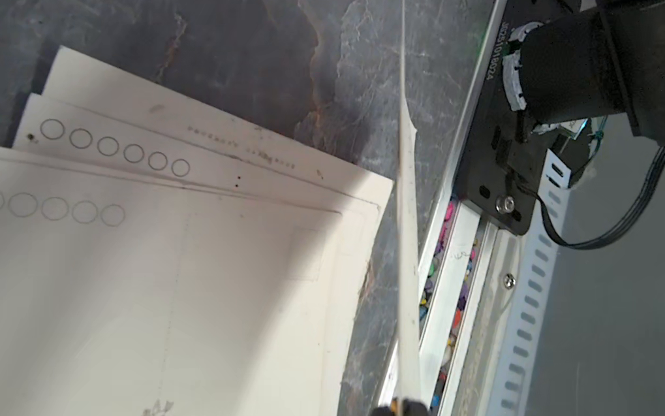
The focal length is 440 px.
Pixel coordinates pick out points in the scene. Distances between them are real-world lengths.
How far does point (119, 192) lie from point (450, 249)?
0.574ft

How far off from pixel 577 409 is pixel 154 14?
0.368 metres

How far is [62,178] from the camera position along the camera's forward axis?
0.513 feet

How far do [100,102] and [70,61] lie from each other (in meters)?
0.014

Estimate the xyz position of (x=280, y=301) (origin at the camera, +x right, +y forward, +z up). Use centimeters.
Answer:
(-2.1, 19.8, -3.7)

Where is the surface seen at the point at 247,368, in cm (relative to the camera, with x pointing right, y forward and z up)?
(-3.3, 19.1, -6.1)

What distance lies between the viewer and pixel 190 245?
178 millimetres

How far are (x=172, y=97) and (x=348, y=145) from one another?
8.4cm

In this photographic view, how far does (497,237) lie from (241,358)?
0.574 ft

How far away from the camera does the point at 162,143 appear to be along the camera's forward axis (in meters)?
0.170

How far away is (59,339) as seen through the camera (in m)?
0.159

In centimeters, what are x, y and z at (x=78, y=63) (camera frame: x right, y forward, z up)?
(-8.2, 15.4, 4.5)

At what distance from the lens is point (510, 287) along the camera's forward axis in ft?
0.925

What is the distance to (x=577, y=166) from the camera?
330 millimetres

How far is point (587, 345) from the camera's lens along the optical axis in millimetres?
334

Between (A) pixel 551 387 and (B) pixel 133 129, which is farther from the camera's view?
(A) pixel 551 387

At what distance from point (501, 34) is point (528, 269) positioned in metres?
0.152

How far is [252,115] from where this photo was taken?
0.192m

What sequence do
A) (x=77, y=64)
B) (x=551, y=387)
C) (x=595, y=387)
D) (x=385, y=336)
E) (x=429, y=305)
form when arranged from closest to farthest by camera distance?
1. (x=77, y=64)
2. (x=385, y=336)
3. (x=429, y=305)
4. (x=551, y=387)
5. (x=595, y=387)

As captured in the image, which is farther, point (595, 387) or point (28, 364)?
point (595, 387)

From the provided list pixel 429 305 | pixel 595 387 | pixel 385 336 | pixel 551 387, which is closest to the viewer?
pixel 385 336

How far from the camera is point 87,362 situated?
163mm
